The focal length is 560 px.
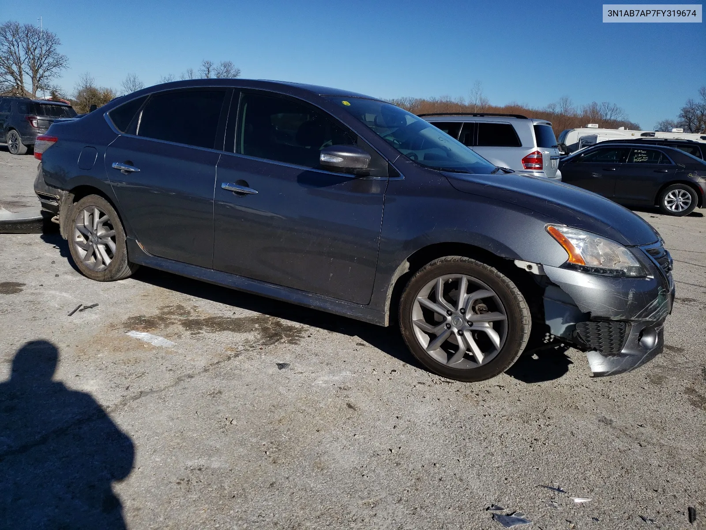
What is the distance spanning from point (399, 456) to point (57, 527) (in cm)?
144

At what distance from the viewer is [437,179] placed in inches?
136

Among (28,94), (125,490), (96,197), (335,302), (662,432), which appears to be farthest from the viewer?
(28,94)

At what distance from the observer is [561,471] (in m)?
2.62

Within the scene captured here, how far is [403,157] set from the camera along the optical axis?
11.8 ft

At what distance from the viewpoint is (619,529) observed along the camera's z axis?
2238mm

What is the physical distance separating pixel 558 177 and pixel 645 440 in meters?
9.01

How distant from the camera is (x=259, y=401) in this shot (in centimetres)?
309

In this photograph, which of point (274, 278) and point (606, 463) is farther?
point (274, 278)

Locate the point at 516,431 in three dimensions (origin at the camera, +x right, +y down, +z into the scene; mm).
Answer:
(854, 873, 2947)

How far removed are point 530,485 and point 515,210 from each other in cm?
147

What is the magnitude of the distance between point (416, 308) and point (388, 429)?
2.75 feet

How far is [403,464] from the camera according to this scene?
2.60 m

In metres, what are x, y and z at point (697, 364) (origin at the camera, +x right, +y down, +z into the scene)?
(2.41, 0.69, 3.94)

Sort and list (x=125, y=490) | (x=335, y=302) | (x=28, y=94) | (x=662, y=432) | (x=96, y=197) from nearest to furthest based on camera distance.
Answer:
(x=125, y=490)
(x=662, y=432)
(x=335, y=302)
(x=96, y=197)
(x=28, y=94)

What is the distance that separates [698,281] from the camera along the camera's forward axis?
6383mm

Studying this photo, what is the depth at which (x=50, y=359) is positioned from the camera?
345 centimetres

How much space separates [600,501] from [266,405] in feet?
5.50

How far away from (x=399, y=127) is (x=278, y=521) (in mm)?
2845

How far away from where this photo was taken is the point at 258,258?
391 cm

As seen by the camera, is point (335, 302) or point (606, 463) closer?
point (606, 463)

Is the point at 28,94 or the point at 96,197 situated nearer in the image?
the point at 96,197

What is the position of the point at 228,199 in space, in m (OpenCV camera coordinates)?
(-0.88, -0.46, 3.96)
